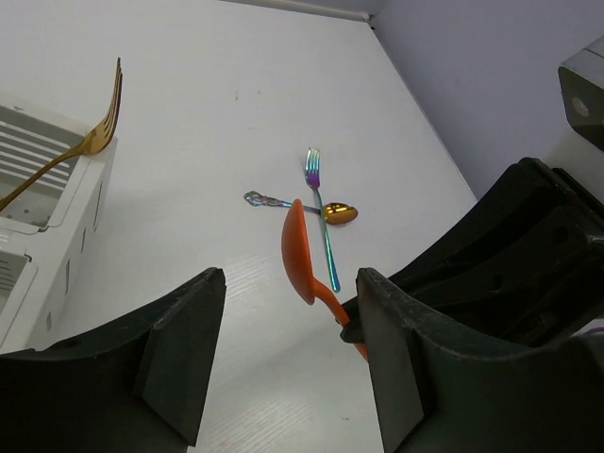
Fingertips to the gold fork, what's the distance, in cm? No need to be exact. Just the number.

18

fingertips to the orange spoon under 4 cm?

yes

